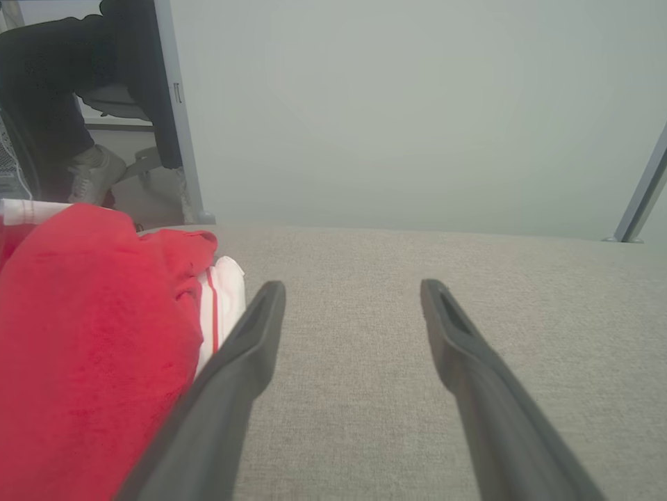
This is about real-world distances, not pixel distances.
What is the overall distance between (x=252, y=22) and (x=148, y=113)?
535 mm

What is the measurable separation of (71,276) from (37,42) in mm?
909

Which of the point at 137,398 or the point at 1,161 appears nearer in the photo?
the point at 137,398

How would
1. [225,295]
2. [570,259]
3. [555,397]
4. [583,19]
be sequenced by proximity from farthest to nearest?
[583,19] > [570,259] > [225,295] > [555,397]

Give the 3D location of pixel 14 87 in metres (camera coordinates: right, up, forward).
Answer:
(-0.719, 0.368, 0.776)

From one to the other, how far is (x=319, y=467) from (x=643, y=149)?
852 mm

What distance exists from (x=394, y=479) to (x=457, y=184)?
0.62 m

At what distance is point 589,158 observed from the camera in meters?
0.66

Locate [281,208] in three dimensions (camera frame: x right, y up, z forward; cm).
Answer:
(-11.3, 9.2, 76.6)

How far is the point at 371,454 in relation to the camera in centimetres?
19.6

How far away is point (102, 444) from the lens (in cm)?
15.0

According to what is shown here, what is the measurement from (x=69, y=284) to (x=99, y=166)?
1.28 m

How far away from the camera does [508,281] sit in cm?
33.8

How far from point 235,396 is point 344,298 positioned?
241 millimetres

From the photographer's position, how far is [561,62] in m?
0.57

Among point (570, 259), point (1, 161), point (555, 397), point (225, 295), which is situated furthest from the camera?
point (1, 161)

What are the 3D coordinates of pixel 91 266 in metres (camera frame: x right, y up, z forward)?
(-0.117, -0.008, 0.173)

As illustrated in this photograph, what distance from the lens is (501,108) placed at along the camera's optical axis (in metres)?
0.62

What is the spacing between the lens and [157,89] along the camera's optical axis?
0.67 meters

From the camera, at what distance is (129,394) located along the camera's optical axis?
0.16 metres

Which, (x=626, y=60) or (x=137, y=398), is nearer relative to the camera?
(x=137, y=398)

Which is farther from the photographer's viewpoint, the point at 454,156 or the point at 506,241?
the point at 454,156

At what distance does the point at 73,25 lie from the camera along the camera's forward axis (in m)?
0.77
